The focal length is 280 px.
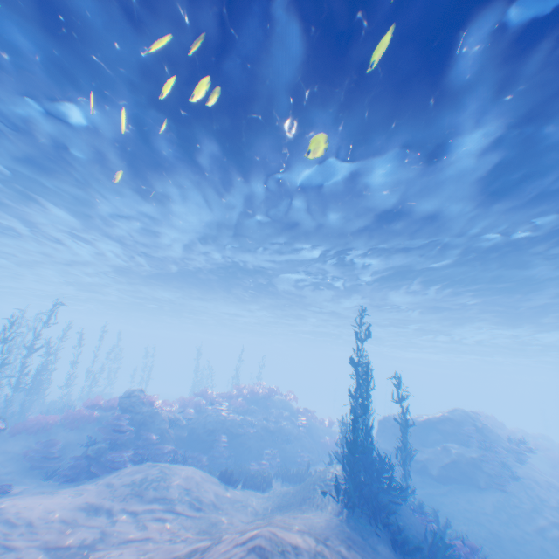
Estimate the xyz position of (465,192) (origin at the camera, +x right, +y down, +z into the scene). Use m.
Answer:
(6.96, -3.25, 10.44)

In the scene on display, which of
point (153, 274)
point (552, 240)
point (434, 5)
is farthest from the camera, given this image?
point (153, 274)

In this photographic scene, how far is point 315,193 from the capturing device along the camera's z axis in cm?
1156

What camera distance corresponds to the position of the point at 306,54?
664 centimetres

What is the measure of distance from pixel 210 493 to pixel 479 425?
17.6 metres

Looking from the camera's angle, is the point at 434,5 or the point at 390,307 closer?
the point at 434,5

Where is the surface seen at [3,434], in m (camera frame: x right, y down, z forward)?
(-13.15, 7.40, 13.34)

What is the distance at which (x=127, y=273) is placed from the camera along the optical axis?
86.6 feet

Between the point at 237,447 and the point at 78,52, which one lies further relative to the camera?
the point at 237,447

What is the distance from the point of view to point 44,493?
29.9 feet

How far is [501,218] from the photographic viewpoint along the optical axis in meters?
11.7

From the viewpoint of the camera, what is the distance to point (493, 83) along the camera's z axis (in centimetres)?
674

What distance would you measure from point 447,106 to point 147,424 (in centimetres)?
1853

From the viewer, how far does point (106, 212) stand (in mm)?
15359

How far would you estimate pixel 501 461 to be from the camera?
621 inches

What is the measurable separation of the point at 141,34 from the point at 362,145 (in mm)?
6539

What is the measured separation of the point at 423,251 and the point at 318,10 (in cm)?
1244

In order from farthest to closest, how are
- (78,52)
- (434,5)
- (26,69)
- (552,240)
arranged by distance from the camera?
(552,240)
(26,69)
(78,52)
(434,5)

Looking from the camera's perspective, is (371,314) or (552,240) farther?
(371,314)

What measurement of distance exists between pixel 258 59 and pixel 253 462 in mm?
18440

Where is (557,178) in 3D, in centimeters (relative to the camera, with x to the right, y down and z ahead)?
(924, -335, 928)

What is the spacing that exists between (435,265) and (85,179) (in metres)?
18.9

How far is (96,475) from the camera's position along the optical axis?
38.7 ft
